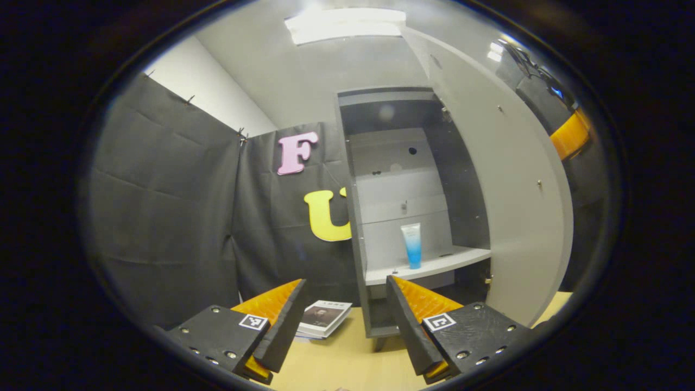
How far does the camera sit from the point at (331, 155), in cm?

109.2 centimetres.

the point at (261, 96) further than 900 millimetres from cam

Yes.

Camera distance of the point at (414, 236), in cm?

43.3 centimetres.

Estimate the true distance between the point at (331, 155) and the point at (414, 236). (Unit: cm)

83.6 centimetres.

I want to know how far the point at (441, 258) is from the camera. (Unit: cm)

44.9 centimetres.

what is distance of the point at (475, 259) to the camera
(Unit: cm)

32.0 centimetres.

